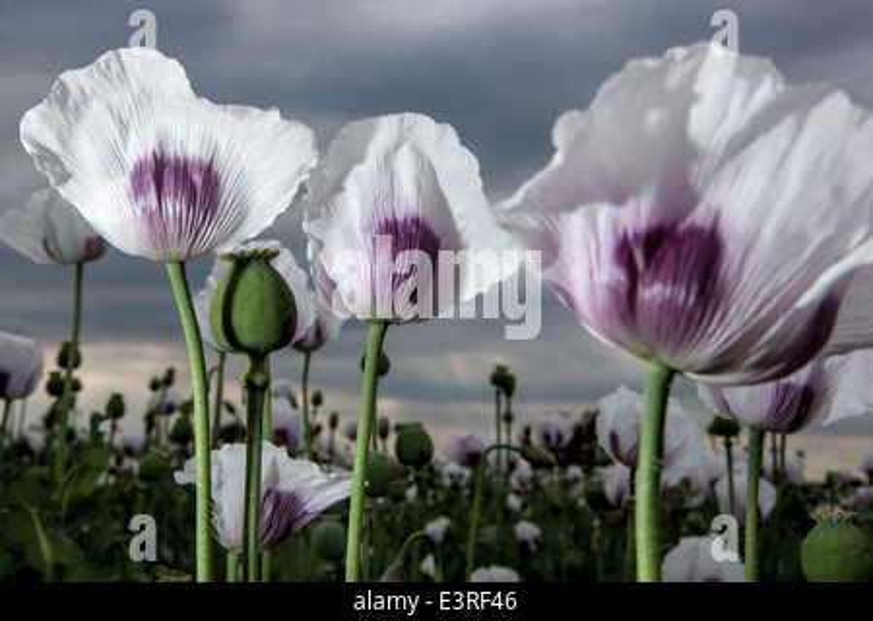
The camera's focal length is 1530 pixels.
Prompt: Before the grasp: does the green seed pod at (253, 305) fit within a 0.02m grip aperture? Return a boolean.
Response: false

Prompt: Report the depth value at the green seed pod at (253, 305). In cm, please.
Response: 54.6cm

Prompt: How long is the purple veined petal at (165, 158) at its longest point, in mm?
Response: 105mm

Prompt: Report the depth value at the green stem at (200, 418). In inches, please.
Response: 20.3in

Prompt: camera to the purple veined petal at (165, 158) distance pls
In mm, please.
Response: 571mm

